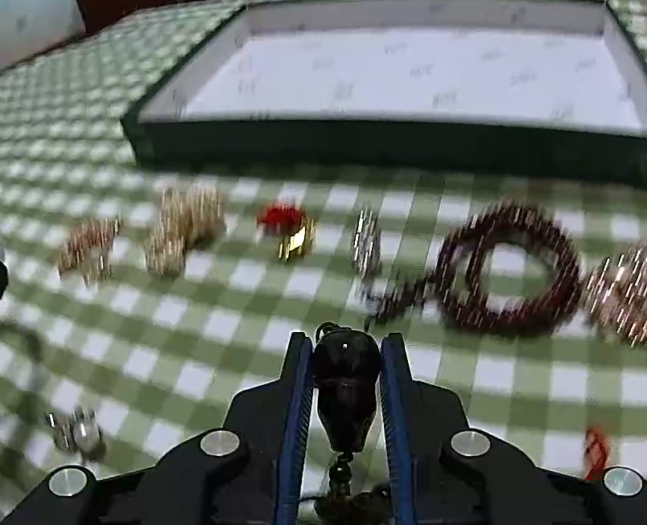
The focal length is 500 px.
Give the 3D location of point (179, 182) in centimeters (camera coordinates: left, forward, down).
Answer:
(8.9, 29.3, -4.8)

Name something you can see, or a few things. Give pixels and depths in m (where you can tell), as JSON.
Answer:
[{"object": "dark red bead bracelet", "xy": [508, 279]}, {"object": "dark pendant bead", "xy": [344, 392], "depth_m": 0.121}, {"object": "pearl earring", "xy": [76, 428], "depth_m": 0.174}, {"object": "gold brooch", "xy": [636, 299], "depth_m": 0.175}, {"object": "green tray", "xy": [403, 146], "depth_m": 0.250}, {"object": "silver brooch", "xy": [366, 238], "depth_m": 0.232}]

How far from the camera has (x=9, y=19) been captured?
1.943m

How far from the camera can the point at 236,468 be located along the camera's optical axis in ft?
0.253

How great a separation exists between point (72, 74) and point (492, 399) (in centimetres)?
54.2

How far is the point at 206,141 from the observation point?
284mm

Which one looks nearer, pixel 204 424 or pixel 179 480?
pixel 179 480

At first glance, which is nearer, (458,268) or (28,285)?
(458,268)

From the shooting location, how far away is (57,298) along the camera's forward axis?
242 mm

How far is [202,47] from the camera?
0.370 m

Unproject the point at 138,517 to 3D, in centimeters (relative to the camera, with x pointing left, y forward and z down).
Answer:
(3.0, 6.8, 4.1)

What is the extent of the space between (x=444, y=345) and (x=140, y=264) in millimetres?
159

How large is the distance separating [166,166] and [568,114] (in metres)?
0.260

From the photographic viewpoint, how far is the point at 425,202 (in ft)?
0.802

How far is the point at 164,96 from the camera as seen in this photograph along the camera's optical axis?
0.334 meters

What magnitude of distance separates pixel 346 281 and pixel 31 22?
2655mm

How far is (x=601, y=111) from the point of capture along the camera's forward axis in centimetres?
27.2
